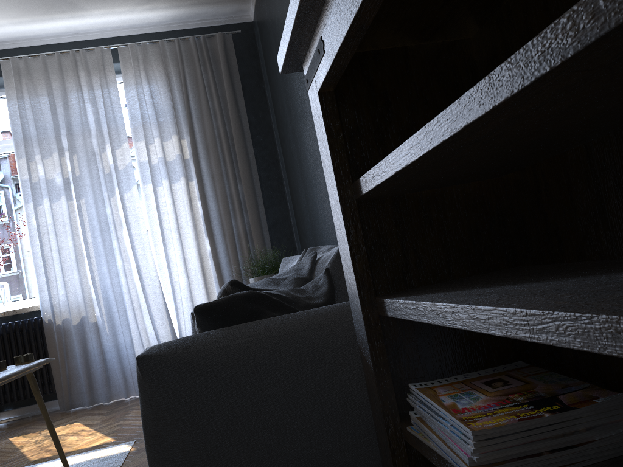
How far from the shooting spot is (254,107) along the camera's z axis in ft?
15.4

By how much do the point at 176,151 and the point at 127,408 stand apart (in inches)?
79.0

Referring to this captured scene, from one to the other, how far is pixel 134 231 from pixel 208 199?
625mm

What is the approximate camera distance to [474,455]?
696mm

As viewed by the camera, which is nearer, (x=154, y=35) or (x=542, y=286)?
(x=542, y=286)

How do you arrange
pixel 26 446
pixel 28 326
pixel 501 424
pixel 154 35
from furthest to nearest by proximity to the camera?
pixel 154 35 → pixel 28 326 → pixel 26 446 → pixel 501 424

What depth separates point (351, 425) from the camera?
3.81ft

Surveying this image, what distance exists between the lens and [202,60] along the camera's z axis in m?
4.48

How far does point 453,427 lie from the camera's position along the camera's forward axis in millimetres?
760

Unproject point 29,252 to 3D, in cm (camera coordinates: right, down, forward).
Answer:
(-236, 8, 451)

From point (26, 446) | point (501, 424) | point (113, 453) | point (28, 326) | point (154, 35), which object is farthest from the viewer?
point (154, 35)

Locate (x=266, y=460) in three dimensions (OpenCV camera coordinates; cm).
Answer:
(-9, 46, 113)

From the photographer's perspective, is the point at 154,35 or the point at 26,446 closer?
the point at 26,446

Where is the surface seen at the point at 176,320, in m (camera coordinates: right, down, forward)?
(-1.07, 0.62, 4.28)

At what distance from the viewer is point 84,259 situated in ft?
13.7

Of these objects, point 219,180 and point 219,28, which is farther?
point 219,28

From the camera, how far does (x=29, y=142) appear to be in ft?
13.7

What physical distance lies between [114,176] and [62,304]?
107 cm

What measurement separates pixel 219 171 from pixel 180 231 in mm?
575

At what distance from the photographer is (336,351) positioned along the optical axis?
3.87 ft

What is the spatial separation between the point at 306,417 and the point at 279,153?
371 centimetres

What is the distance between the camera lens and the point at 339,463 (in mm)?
1167

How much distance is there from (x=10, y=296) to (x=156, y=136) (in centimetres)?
173
